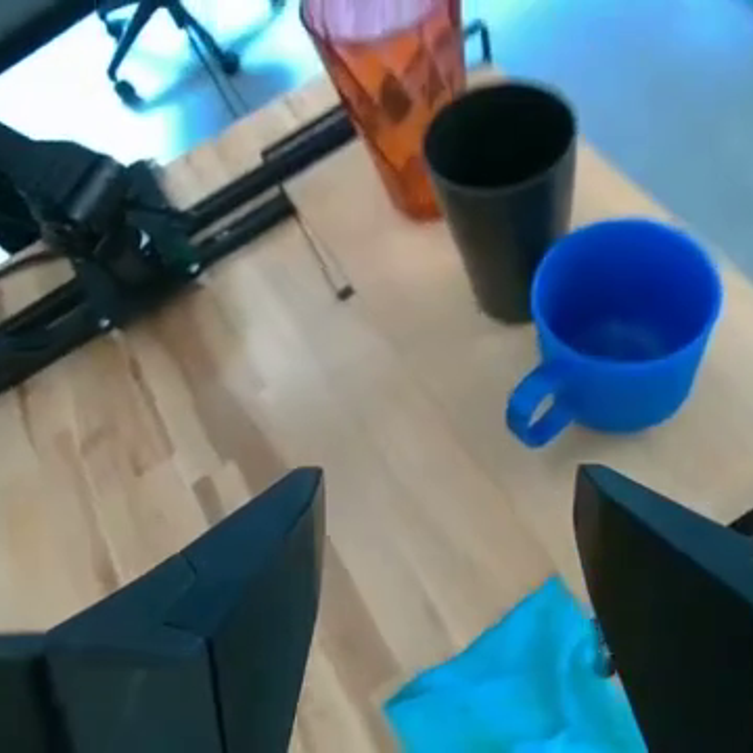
Input: In a straight line, how far is the black cup from the fingertips? Answer in a sentence.
Output: Measured at the fingertips, my distance to the black cup is 40.2 cm.
Input: In gripper-forward terms, how far away is the light-blue cloth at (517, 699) from the tips? Answer in a sentence.
Output: The axial distance from the jaws to the light-blue cloth is 25.3 cm.
Input: how much do we translate the arm in the plane perpendicular to the gripper's axis to target the light-blue cloth
Answer in a sentence.
Output: For the TCP to aim directly at the light-blue cloth, the required in-plane correction is 7.4 cm right and 30.5 cm down.
